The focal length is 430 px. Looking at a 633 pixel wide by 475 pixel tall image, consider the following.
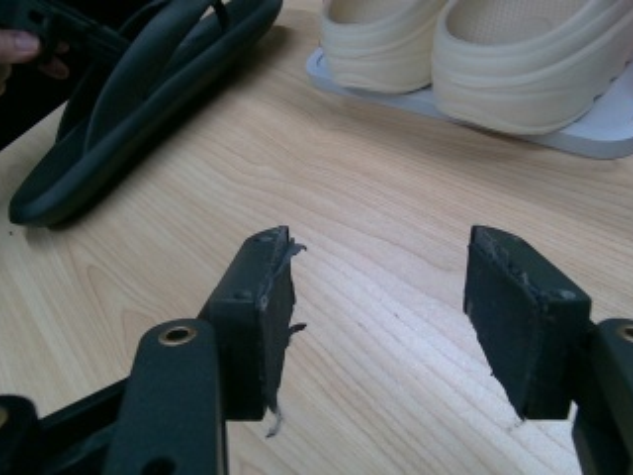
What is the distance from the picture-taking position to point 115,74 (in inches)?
12.59

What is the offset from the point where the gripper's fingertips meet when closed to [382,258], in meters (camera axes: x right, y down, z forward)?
(0.019, 0.004, 0.113)

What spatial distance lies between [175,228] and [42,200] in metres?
0.107

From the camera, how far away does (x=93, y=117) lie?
0.324 metres

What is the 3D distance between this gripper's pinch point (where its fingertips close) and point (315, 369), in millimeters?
108

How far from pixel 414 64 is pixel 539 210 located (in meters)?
0.116

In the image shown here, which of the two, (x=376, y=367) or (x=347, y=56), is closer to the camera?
(x=376, y=367)

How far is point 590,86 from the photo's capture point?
0.203m

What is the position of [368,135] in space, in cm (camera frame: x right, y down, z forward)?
(3.5, -6.8, 28.4)

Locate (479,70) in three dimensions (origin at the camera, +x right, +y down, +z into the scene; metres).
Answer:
(0.078, -0.079, 0.199)

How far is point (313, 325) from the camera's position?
0.217 meters

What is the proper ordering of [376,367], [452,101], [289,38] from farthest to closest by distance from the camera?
1. [289,38]
2. [452,101]
3. [376,367]

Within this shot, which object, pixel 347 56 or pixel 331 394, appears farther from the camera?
pixel 347 56

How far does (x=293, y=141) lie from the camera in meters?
0.308

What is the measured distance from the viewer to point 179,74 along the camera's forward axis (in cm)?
34.3

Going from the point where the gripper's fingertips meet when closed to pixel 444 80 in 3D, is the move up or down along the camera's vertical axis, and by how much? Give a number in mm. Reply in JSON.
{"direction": "up", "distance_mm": 88}

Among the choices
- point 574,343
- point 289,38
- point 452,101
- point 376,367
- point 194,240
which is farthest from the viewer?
point 289,38

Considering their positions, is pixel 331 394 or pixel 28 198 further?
pixel 28 198

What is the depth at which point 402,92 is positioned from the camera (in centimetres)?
27.0

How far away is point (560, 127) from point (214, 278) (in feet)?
0.680

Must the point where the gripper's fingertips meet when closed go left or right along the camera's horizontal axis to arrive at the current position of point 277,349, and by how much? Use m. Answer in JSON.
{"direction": "left", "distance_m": 0.024}

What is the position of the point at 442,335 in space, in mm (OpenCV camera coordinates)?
(57, 44, 190)

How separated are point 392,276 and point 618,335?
153mm

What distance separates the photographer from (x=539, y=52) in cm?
18.5

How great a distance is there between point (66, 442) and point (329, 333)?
0.153 meters

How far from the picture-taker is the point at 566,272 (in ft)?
0.608

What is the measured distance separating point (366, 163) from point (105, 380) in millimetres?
195
